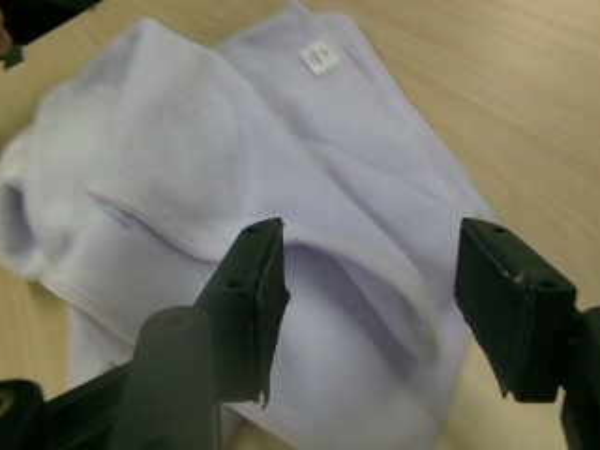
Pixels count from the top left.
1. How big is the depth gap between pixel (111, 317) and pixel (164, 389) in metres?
roughly 0.127 m
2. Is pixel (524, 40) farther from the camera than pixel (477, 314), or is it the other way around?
pixel (524, 40)
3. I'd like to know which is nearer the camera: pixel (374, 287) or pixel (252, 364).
pixel (252, 364)
